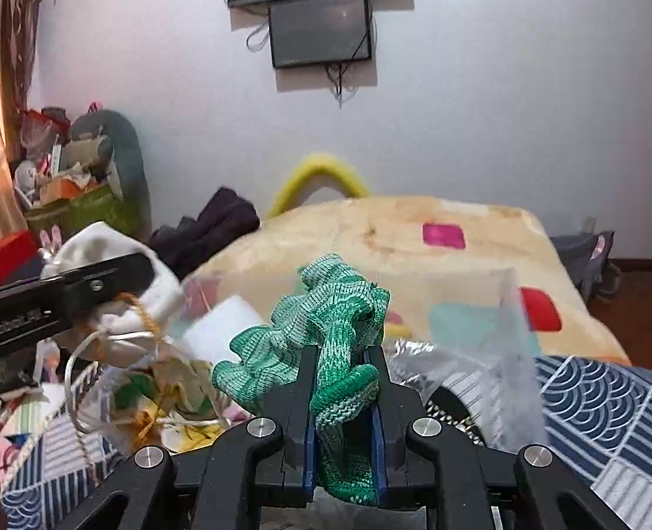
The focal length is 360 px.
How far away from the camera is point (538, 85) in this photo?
1176 mm

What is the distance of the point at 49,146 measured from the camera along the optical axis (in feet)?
4.606

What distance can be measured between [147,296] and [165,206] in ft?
5.775

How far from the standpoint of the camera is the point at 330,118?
1410 mm

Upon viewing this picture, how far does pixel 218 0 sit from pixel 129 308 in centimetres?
162.2

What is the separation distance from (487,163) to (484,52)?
0.478m

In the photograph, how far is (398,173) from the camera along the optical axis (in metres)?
1.476

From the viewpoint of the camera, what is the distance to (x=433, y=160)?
1.424 m

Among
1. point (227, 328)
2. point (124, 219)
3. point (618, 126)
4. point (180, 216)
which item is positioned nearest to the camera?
point (227, 328)

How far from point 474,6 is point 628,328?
57.83 inches

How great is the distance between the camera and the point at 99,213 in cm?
141.0

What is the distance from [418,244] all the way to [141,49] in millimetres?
1601

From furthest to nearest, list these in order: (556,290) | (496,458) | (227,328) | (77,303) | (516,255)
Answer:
1. (516,255)
2. (556,290)
3. (227,328)
4. (77,303)
5. (496,458)

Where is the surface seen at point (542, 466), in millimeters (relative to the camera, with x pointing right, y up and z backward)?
(45, -43, -58)

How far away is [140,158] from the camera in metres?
1.526

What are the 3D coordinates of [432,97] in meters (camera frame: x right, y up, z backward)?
(0.420, 0.672, -1.299)

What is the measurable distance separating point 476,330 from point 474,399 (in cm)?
5.1

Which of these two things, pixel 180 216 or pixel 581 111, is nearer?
pixel 581 111

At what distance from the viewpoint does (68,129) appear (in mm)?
1484

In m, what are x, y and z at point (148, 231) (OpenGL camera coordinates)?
(-0.949, 0.179, -1.776)

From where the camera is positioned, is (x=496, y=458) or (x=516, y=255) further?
(x=516, y=255)

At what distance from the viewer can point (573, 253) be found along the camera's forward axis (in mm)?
1253

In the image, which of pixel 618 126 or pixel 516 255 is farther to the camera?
pixel 618 126
